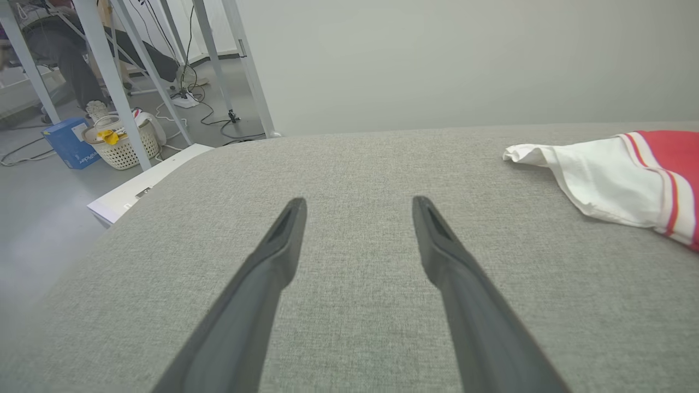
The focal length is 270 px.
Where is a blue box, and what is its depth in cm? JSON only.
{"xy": [69, 143], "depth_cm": 110.2}
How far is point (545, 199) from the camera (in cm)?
20.1
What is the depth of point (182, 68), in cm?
202.9
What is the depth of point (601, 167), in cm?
19.2
